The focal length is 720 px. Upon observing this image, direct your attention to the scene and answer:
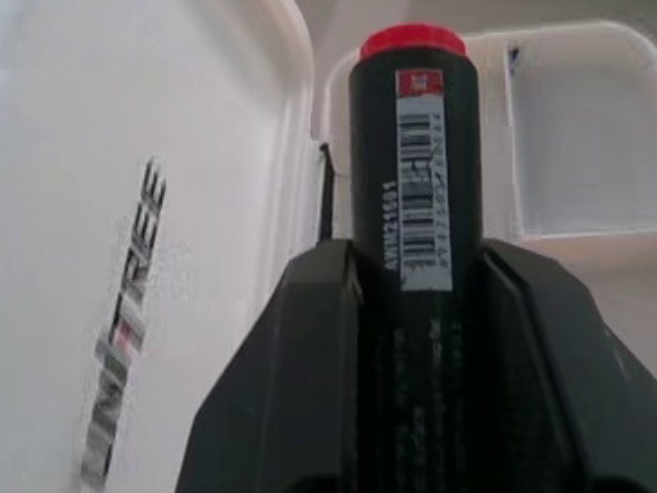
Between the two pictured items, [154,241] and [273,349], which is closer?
[273,349]

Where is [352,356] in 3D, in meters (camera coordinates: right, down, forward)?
(0.002, 0.010, 0.069)

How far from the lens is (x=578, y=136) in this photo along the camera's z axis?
0.631 feet

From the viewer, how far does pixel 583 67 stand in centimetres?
20.3

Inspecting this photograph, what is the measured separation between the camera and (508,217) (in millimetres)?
188

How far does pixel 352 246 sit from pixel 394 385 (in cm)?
1.9

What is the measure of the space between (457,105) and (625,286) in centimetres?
9.9

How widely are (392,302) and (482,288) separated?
0.011 metres

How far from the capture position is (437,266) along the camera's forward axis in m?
0.084

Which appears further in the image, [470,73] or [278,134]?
[278,134]

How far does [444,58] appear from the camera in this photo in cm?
9.6

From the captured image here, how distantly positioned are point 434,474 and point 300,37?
0.590 ft

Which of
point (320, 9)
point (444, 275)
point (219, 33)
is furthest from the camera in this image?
point (320, 9)

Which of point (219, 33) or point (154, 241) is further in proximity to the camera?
point (219, 33)

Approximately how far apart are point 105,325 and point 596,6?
0.564ft

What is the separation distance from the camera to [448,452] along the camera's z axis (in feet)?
0.255

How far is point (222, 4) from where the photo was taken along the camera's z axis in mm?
202

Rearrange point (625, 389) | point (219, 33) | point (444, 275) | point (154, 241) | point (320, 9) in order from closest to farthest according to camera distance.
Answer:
point (625, 389) < point (444, 275) < point (154, 241) < point (219, 33) < point (320, 9)

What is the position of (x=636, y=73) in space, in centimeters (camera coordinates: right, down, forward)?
(8.8, -5.0, 19.8)

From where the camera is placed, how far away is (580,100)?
198 mm

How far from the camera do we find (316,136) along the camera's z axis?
222 millimetres

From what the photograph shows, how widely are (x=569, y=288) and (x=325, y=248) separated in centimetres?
3.1

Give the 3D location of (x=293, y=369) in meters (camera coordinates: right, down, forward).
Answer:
(-0.003, 0.011, 0.067)
